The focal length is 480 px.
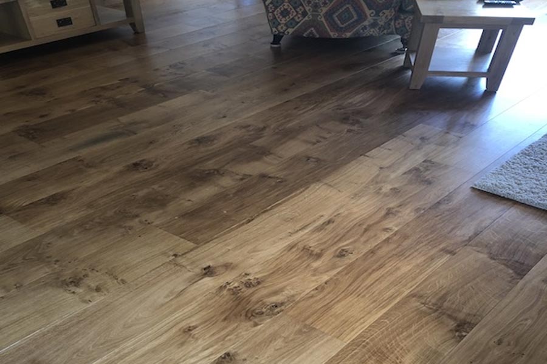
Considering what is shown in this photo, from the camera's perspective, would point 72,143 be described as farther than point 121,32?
No

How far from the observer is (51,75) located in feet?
8.81

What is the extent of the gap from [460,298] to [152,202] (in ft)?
3.37

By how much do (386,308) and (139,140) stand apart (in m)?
1.28

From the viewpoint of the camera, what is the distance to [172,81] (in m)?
2.61

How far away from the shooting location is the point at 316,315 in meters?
1.25

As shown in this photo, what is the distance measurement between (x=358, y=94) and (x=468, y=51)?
792 mm

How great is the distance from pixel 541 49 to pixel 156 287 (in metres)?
2.92

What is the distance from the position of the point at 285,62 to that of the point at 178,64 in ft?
2.07

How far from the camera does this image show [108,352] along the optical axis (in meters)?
1.16

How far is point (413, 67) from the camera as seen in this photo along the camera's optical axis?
245cm

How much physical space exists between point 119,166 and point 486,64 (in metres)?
1.96

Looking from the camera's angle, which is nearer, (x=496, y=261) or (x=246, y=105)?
(x=496, y=261)

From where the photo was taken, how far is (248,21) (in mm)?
3547

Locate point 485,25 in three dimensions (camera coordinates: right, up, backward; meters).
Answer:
(0.98, 0.73, -2.23)

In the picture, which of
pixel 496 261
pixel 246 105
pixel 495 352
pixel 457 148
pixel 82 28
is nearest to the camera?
pixel 495 352

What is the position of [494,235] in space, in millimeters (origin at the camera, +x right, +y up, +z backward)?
(696, -168, -1519)

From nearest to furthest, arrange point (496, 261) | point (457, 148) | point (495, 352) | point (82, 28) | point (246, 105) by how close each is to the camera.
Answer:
point (495, 352) < point (496, 261) < point (457, 148) < point (246, 105) < point (82, 28)

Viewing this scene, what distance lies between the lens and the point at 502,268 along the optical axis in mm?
1395

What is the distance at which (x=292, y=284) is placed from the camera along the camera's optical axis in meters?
1.35

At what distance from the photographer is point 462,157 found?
1920 millimetres

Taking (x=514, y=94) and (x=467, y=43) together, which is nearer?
(x=514, y=94)

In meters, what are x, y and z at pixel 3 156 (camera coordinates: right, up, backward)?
(-1.10, 0.10, -1.95)
